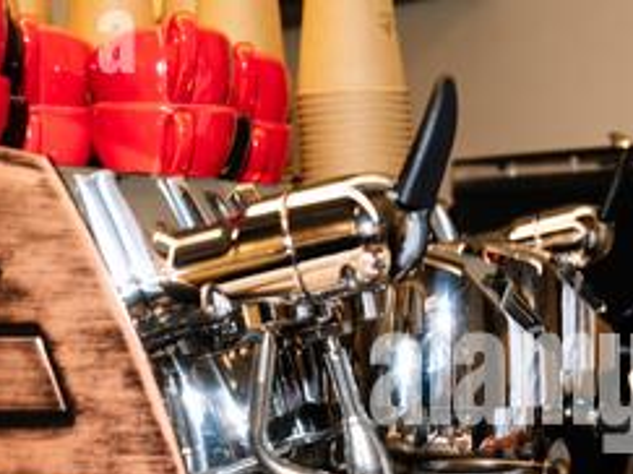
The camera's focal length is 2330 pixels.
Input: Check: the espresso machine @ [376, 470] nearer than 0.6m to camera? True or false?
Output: False
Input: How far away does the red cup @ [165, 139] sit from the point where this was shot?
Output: 1.36m
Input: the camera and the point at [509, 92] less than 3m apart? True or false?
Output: True
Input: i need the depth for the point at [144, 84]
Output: 1.36m
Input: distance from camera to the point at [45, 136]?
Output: 1.33m
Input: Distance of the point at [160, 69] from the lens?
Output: 1.35m
